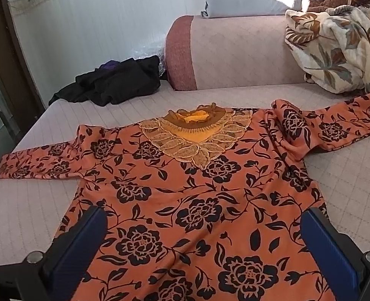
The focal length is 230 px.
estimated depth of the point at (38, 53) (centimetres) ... 106
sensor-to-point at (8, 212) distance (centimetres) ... 43
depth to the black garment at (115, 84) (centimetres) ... 72
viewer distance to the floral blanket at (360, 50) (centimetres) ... 46
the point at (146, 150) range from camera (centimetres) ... 50
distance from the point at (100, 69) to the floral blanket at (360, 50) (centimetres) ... 84
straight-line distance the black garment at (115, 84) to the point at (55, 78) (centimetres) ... 71
